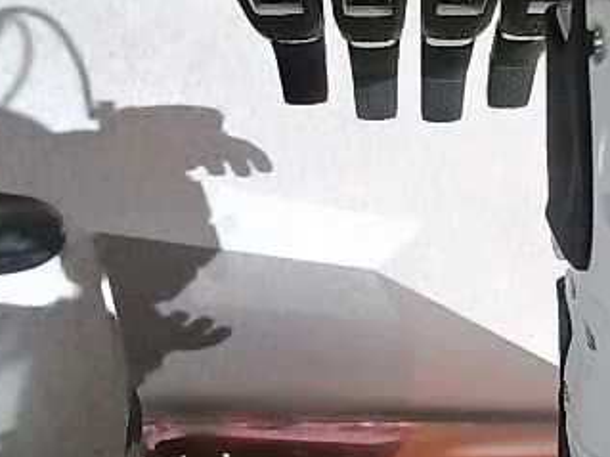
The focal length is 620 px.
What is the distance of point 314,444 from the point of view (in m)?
0.238

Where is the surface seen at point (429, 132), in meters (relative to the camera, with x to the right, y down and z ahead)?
(0.143, -0.110, 0.700)

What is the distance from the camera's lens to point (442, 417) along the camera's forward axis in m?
0.271

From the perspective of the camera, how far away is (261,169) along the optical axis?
62.9 centimetres

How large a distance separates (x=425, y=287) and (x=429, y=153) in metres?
0.153

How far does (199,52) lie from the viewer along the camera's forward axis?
605 millimetres

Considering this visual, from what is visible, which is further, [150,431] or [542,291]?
[542,291]

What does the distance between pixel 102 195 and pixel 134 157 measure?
0.042m

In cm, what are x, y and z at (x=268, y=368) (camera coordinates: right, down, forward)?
(-1.4, 6.1, 29.1)

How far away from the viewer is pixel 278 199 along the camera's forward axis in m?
0.635

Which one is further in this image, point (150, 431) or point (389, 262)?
point (389, 262)

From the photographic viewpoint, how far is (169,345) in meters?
0.300

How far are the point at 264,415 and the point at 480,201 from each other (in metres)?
0.544

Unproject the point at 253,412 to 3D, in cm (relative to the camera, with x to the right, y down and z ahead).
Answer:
(-1.7, 6.6, 24.2)

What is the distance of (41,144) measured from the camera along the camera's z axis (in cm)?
55.9

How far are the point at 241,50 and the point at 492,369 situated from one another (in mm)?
408

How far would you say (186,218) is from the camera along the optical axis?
0.603 meters

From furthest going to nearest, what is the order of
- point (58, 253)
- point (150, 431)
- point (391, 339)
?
point (58, 253) → point (391, 339) → point (150, 431)

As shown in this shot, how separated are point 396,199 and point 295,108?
15.2 cm

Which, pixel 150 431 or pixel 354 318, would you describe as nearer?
pixel 150 431

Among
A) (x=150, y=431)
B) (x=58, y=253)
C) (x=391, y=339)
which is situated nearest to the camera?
(x=150, y=431)

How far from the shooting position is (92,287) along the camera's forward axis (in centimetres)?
57.4

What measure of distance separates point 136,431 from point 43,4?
45.1 centimetres
